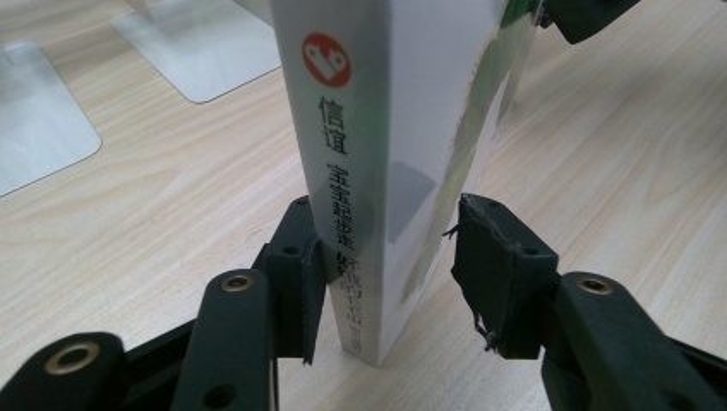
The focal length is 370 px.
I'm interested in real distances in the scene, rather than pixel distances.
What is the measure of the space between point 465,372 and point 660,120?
0.646 feet

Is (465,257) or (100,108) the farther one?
(100,108)

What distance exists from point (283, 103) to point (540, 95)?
0.518 ft

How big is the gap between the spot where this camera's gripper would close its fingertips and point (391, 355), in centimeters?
5.4

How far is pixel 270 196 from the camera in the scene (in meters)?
0.180

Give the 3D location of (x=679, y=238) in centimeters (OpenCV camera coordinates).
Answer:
(14.6, 1.5, 17.0)

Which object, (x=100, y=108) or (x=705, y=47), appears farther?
(x=705, y=47)

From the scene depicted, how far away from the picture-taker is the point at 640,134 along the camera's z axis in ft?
0.691

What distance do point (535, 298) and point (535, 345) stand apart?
1.1 cm

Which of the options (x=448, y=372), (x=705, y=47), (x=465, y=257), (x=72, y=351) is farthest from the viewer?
(x=705, y=47)

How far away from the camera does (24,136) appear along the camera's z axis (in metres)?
0.201

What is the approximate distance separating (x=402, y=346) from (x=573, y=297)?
0.283ft

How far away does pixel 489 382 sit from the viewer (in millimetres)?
132

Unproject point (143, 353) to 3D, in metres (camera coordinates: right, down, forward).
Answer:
(-0.036, 0.024, 0.060)

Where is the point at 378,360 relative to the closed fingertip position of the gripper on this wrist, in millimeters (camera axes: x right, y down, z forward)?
(-5, 46, 15)

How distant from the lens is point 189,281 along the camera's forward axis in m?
0.153

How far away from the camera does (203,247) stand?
0.534 feet

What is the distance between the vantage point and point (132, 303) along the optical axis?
0.147 meters

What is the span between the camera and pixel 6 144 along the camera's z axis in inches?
7.74

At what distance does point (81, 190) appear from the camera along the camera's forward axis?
0.590ft

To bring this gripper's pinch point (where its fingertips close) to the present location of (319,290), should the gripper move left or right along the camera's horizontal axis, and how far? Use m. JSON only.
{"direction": "left", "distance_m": 0.019}

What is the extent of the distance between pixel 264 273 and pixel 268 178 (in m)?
0.118

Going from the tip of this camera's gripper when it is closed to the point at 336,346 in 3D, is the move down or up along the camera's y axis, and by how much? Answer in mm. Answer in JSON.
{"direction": "down", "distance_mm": 45}

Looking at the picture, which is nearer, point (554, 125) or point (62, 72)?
point (554, 125)

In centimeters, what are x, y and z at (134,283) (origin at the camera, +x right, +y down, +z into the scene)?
(-9.4, 3.2, 15.2)

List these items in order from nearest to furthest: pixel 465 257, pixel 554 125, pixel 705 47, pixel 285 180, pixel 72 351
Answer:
1. pixel 72 351
2. pixel 465 257
3. pixel 285 180
4. pixel 554 125
5. pixel 705 47

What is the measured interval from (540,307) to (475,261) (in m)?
0.018
